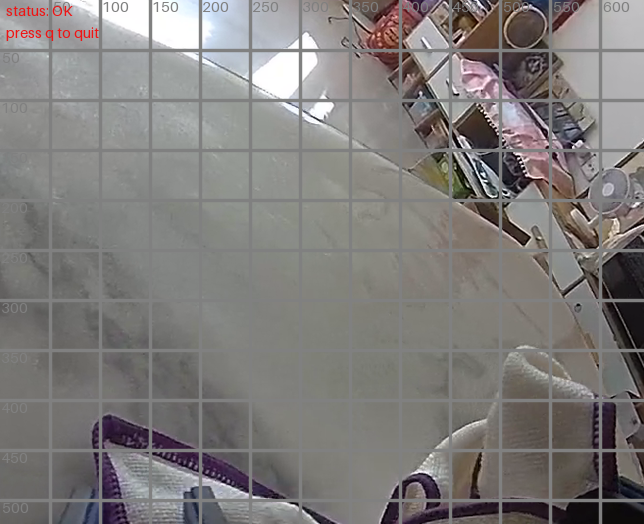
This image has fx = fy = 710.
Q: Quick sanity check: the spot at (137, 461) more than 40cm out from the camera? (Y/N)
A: N
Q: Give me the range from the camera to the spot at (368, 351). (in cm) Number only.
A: 30.2
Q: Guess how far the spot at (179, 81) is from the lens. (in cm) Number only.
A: 34.3
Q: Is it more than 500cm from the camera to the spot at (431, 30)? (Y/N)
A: N
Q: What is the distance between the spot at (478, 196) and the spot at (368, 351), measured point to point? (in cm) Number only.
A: 251.2
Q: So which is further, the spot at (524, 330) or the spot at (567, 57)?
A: spot at (567, 57)
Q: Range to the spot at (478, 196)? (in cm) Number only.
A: 272.2
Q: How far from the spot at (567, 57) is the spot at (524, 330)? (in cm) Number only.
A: 300.8
